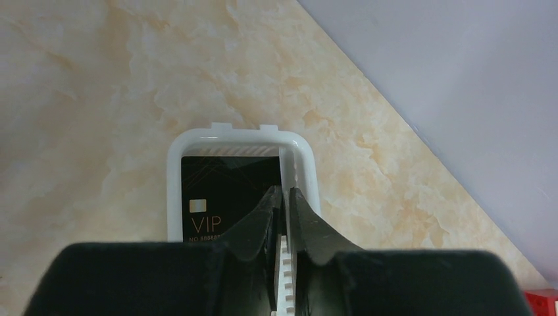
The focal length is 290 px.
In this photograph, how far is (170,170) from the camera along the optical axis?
0.574ft

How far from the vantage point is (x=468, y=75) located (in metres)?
0.258

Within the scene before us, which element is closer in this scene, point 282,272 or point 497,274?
point 497,274

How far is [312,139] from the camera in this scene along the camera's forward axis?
0.272 meters

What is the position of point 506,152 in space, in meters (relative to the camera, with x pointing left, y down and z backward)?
(-0.234, -0.006, -0.295)

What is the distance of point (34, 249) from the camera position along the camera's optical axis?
17.2 centimetres

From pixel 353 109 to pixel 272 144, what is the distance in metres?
0.127

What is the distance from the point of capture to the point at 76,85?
7.69 inches

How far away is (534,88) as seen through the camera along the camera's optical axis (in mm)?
235

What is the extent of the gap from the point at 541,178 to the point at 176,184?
358mm

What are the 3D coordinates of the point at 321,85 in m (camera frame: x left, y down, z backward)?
(-0.038, -0.074, -0.288)

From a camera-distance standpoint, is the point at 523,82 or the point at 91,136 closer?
the point at 91,136

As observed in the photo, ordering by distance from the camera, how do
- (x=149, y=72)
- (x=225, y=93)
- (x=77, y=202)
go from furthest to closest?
(x=225, y=93) > (x=149, y=72) > (x=77, y=202)

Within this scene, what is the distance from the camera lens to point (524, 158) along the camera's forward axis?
28.9 centimetres

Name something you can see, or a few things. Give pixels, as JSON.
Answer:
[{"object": "white mesh tray", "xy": [230, 135]}]

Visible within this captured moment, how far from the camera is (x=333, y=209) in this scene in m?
0.270

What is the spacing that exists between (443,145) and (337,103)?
148 mm

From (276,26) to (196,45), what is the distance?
0.084 meters
